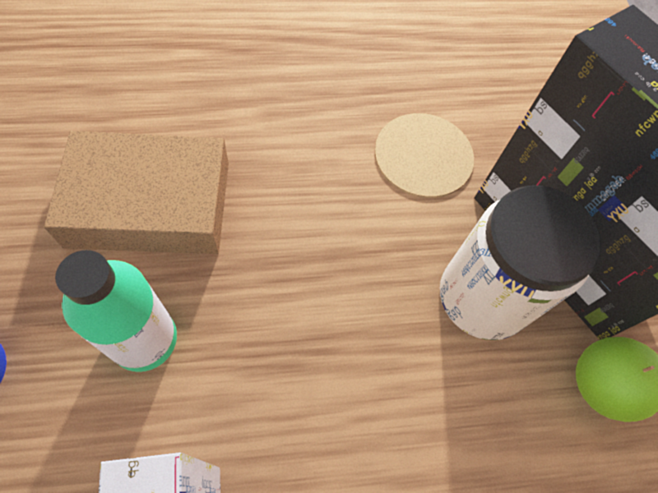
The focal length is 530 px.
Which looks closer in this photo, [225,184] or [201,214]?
[201,214]

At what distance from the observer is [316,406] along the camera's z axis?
42.2 centimetres

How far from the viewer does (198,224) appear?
17.19 inches

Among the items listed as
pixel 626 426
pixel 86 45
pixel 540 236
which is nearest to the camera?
pixel 540 236

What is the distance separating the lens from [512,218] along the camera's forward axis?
358mm

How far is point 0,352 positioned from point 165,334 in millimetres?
136

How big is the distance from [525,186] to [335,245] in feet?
0.588

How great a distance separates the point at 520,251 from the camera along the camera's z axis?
13.70 inches

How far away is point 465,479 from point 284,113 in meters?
0.377

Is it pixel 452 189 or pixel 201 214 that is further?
pixel 452 189

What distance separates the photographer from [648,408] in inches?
15.33

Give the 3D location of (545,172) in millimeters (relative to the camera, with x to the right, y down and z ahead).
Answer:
(171, -58, 415)

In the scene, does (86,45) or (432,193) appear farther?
(86,45)

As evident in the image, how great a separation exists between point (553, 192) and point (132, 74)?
432 millimetres

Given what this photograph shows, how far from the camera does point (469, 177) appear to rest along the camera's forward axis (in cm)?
52.2

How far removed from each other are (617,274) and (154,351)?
0.358 meters

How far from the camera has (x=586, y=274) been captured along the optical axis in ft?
1.130

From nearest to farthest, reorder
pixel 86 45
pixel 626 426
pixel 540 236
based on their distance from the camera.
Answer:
pixel 540 236 → pixel 626 426 → pixel 86 45

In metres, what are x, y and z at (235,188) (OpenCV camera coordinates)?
(-0.089, -0.055, 0.502)

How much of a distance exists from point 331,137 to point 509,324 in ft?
0.834

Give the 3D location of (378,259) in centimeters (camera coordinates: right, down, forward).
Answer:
(4.5, 1.2, 48.1)

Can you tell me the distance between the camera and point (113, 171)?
45.3 centimetres

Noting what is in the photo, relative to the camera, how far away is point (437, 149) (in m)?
0.533
